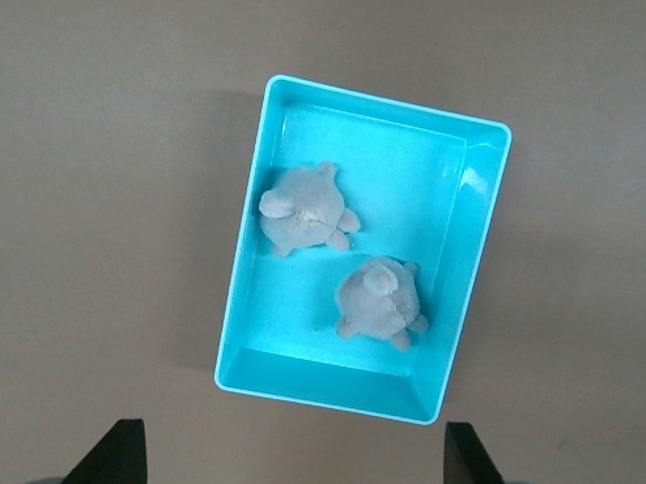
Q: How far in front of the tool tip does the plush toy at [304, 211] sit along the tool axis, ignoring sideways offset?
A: 14.5 inches
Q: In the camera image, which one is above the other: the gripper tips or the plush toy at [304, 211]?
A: the plush toy at [304, 211]
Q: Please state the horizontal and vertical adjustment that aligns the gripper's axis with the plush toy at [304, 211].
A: 0.6 inches left and 3.1 inches up
